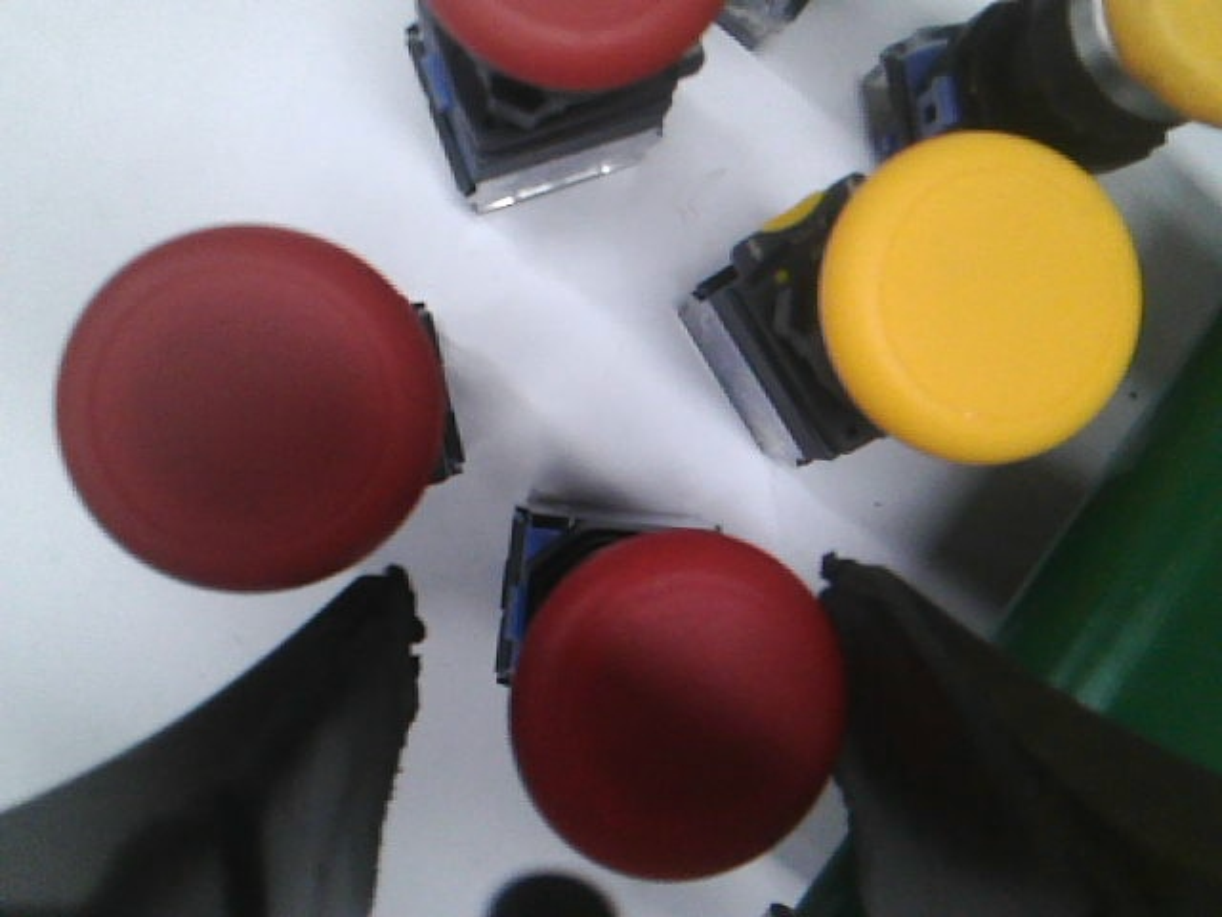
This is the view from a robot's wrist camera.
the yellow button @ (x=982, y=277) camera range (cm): 11
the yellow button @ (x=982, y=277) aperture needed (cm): 4
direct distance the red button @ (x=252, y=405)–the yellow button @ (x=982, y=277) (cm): 8
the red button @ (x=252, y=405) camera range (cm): 10
